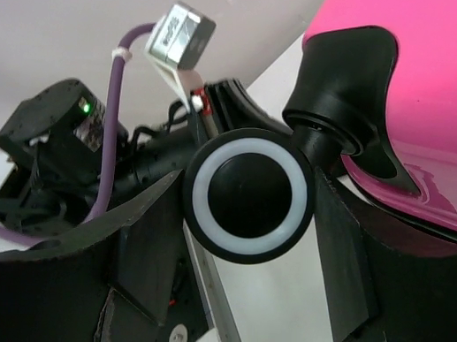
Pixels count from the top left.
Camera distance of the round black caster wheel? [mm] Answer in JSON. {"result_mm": 135}
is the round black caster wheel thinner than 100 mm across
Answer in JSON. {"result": true}
